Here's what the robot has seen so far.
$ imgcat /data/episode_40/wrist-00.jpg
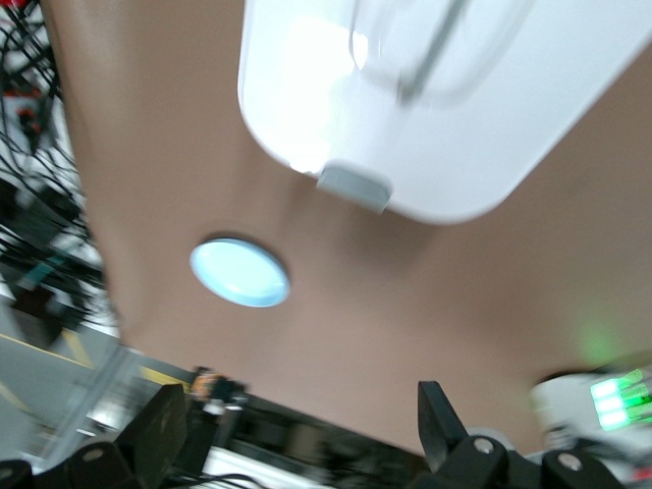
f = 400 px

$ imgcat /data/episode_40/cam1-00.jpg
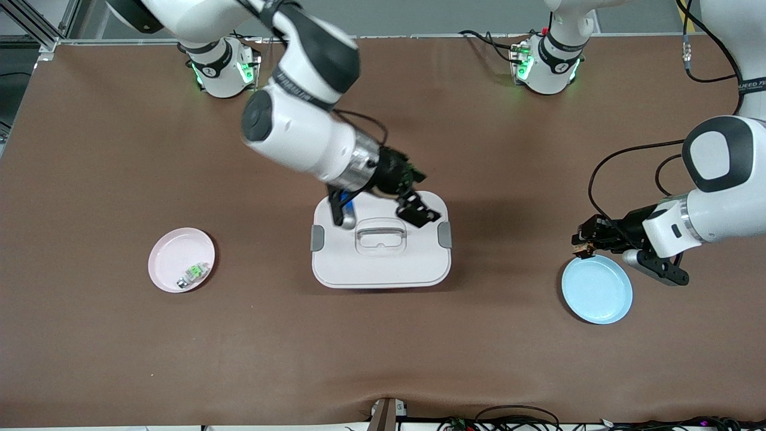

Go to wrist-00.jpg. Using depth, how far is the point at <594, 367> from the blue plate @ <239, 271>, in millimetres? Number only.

674

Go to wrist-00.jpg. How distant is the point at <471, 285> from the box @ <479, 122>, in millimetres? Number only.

397

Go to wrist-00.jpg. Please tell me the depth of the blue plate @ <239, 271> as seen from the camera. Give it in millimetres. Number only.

759

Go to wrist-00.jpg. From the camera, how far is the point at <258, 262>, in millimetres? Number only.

720

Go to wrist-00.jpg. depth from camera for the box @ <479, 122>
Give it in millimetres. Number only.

283

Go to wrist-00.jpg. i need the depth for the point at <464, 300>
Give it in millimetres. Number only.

660

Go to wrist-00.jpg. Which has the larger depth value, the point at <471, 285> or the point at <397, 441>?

point at <397, 441>

